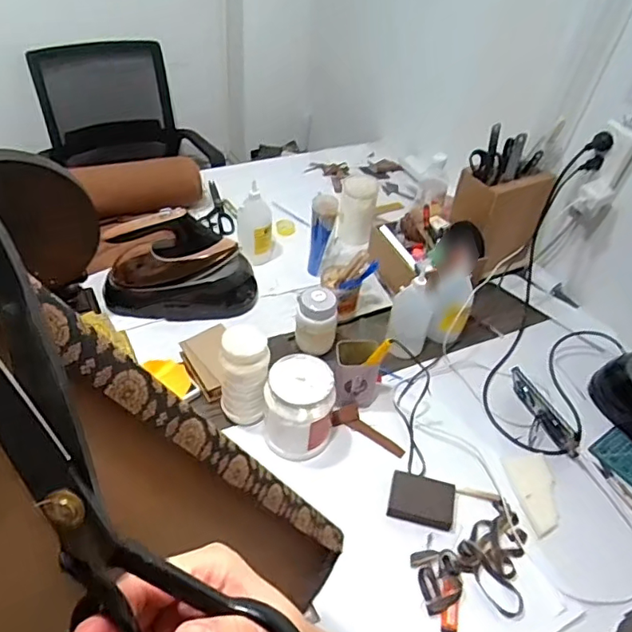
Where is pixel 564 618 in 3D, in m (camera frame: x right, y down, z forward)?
(0.341, 0.414, 0.754)

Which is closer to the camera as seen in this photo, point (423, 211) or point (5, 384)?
point (5, 384)

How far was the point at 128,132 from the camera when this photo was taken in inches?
80.69

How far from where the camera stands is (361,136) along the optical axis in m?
1.920

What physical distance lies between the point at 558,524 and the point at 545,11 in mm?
1013

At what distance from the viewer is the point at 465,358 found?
1118 mm

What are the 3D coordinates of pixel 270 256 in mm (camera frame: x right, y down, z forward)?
(-106, -138, 1275)

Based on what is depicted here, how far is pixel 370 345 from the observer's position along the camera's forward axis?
0.961 metres

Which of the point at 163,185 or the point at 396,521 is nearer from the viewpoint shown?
the point at 396,521

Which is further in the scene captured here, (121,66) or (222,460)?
(121,66)

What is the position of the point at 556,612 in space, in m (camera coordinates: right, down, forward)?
(0.331, 0.408, 0.758)

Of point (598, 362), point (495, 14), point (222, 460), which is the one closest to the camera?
point (222, 460)

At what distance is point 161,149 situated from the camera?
2119 mm

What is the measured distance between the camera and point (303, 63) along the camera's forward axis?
2.068m

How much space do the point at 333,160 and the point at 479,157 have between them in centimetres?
61.3

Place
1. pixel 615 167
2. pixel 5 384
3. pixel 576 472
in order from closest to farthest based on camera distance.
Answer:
pixel 5 384
pixel 576 472
pixel 615 167

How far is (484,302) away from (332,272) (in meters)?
0.344

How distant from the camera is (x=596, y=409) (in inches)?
40.10

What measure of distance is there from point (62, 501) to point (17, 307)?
2.97 inches

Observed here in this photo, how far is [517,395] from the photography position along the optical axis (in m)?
1.024

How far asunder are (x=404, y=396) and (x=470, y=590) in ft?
1.121

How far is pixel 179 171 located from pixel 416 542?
974 millimetres

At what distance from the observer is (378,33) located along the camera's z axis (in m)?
1.778
